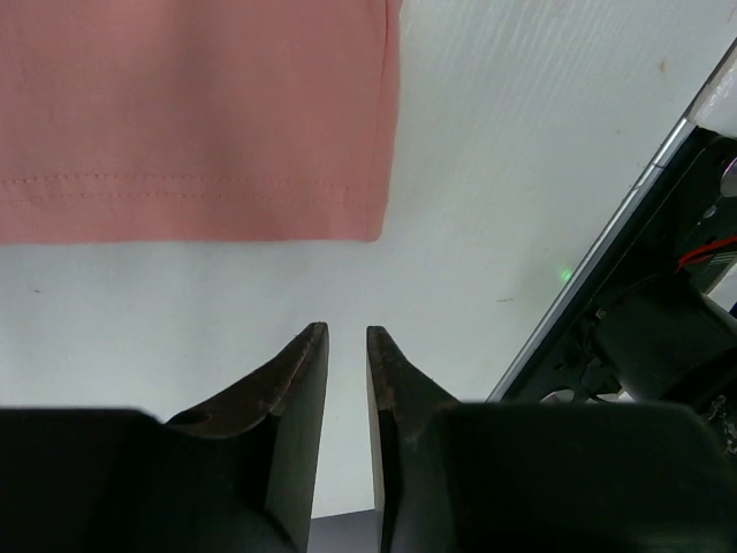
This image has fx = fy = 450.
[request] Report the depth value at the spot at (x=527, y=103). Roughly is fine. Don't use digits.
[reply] Six inches.
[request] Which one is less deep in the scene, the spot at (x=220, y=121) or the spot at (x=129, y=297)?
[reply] The spot at (x=220, y=121).
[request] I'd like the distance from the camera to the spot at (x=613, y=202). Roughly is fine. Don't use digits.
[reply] Eight inches.
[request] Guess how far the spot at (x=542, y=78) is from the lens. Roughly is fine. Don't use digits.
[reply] Six inches.
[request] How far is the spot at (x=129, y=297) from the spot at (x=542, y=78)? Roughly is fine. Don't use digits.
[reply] Seven inches.
